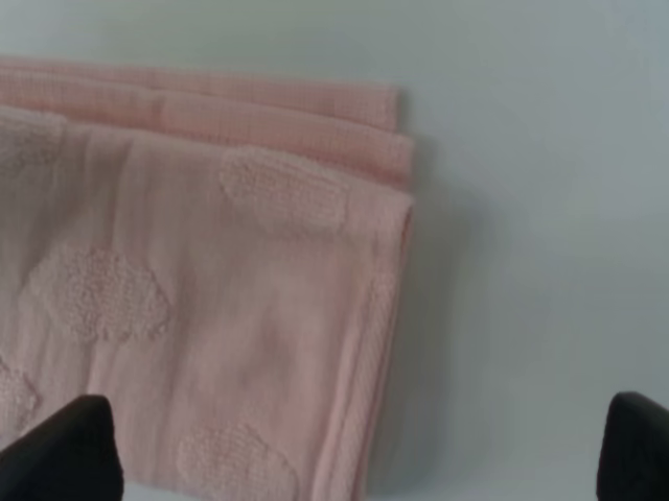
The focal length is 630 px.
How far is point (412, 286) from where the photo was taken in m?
0.204

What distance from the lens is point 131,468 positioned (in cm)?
20.9

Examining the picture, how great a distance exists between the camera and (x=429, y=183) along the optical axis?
19.9cm

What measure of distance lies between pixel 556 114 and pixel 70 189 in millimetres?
151

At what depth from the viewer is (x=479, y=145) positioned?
0.195m

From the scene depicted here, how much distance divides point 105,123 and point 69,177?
0.069ft

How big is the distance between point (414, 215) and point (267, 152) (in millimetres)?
50

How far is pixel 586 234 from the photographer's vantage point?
19.5 centimetres

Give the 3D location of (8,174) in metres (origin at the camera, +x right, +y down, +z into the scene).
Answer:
(-0.106, -0.025, 0.207)

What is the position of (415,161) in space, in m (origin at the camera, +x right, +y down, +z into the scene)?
(0.024, -0.029, 0.198)

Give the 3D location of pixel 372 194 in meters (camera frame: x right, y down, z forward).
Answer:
(0.010, -0.017, 0.186)

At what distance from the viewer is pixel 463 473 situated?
210mm

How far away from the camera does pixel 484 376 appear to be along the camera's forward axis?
205mm

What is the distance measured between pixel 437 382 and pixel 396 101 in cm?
9.0

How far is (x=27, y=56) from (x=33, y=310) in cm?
8.3

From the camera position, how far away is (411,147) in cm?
19.8

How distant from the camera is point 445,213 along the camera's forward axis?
0.199 m

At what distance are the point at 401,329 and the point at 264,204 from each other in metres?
0.060
